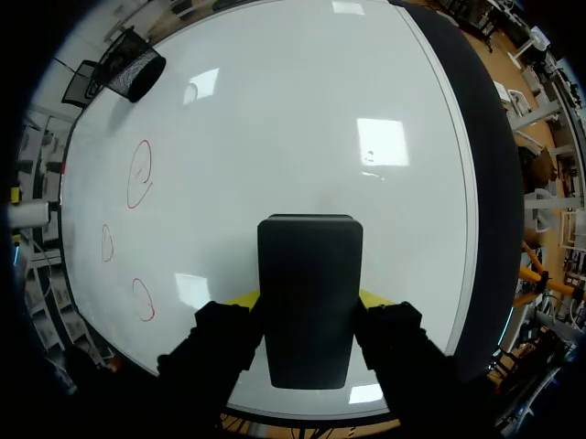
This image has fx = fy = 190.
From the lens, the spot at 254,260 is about 14 cm away.
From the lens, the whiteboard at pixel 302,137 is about 14 cm away.
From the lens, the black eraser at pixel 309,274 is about 8 cm away.
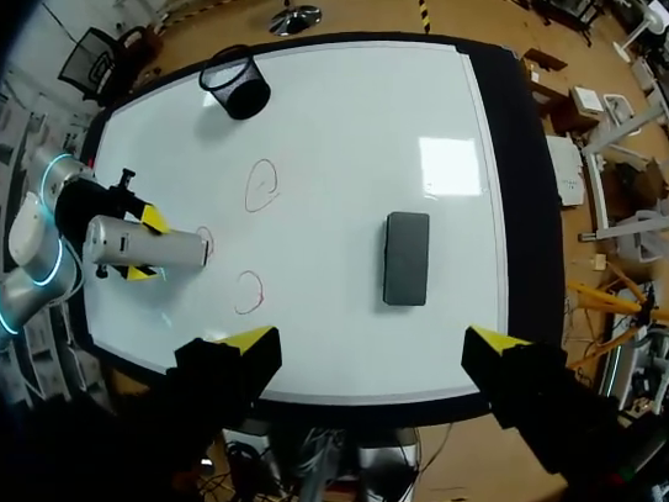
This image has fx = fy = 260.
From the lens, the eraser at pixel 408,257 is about 29 cm away.
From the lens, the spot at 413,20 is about 114 cm away.
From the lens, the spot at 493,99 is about 32 cm away.
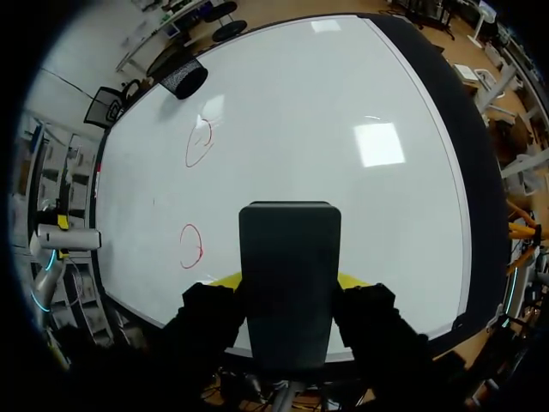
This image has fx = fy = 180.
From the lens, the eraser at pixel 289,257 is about 8 cm away.
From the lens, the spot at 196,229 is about 22 cm away.
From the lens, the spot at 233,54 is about 25 cm away.
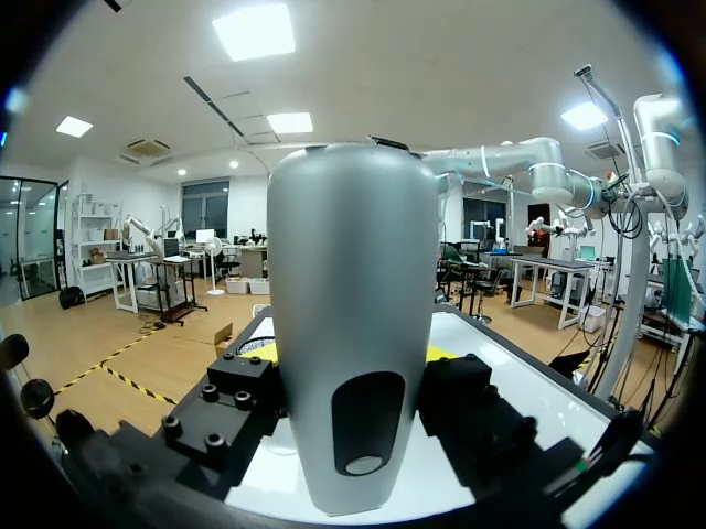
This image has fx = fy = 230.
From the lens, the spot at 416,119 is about 278 cm away.
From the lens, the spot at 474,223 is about 486 cm away.
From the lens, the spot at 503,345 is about 44 cm away.
